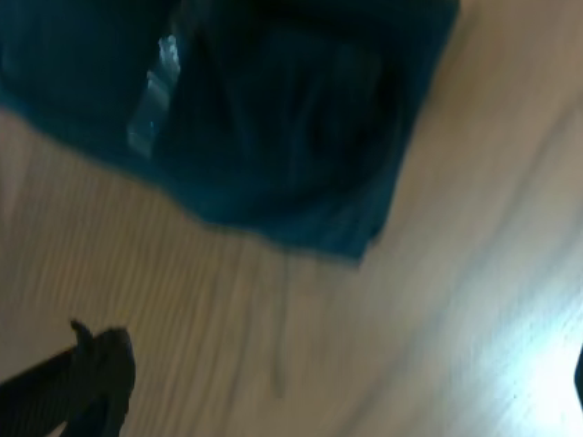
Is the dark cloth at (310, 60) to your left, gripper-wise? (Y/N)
Y.

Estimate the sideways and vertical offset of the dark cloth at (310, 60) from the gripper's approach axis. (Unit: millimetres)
Left 19 mm / up 47 mm.

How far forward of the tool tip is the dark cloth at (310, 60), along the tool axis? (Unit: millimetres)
About 126 mm.

